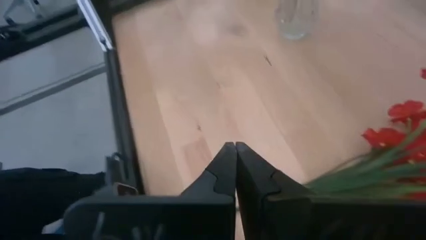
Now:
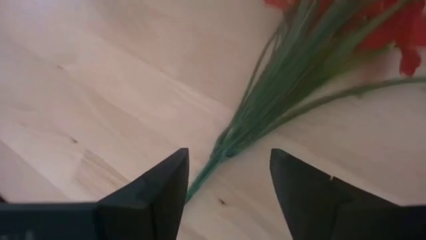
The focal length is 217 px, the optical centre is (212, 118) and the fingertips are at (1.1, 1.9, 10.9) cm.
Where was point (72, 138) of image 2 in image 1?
[198, 125]
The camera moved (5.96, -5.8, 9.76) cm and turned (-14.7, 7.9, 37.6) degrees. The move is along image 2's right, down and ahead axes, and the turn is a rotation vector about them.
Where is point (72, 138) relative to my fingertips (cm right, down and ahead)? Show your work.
In image 1: (198, 125)
Lens distortion: small
Without the rotation = (198, 125) rotated by (14.7, -7.9, -37.6) degrees = (158, 89)
Disparity in x = 158 - 72 = 86 px
Pixels from centre = 158 - 212 = -54 px
Depth = (focal length · move right - pixels from centre · move ahead) / disparity = (217 · 5.96 - (-54) · 9.76) / 86 = (1293.32 - (-527.04)) / 86 = 1820.36 / 86 = 21.2 cm
Right of the camera = (x - centre x) · depth / focal length = (72 - 212) · 21.2 / 217 = -13.7 cm
Down from the camera = (y - centre y) · depth / focal length = (138 - 118) · 21.2 / 217 = 2.0 cm
From the fingertips = (right, down, depth) - fingertips = (-13.7, 2.0, 21.2) - (1.1, 1.9, 10.9) = (-14.8, 0.1, 10.3) cm
Between the fingers? no
